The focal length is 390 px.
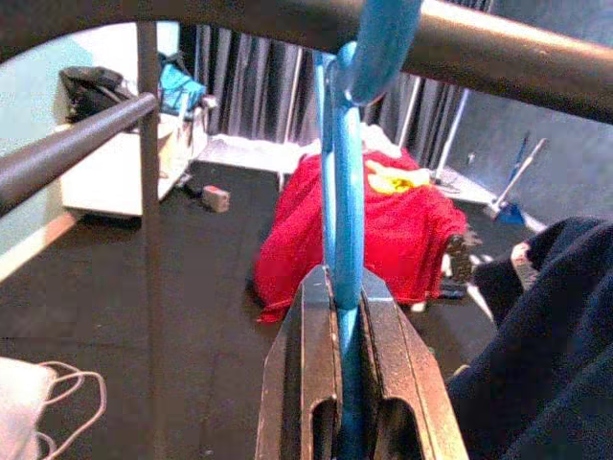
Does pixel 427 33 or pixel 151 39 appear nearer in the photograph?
pixel 427 33

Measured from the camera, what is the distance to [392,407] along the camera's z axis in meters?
0.066

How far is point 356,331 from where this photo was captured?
8.0cm

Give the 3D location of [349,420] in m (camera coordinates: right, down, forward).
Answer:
(0.008, 0.036, 0.071)

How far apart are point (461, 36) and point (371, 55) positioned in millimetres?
52

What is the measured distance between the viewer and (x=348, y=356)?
0.076m

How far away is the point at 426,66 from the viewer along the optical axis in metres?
0.104

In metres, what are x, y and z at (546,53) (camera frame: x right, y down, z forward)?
(0.062, -0.044, 0.101)

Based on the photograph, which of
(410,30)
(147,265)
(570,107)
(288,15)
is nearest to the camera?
(410,30)

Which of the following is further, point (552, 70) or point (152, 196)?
point (152, 196)

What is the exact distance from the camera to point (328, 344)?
72mm

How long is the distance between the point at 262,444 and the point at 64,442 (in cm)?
108.0

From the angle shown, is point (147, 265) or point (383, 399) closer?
point (383, 399)

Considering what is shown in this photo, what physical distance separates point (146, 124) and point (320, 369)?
369mm

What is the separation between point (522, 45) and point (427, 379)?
8.7 centimetres

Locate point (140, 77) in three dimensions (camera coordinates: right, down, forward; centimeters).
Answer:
(-15.3, -13.3, 35.5)

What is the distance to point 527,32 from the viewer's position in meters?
0.102

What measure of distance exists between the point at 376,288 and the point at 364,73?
46 millimetres

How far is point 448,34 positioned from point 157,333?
494mm

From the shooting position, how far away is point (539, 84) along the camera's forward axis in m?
0.106

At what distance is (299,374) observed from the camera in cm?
6.8

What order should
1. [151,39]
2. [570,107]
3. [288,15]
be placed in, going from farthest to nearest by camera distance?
[151,39]
[570,107]
[288,15]

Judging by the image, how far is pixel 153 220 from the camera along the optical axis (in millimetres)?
437
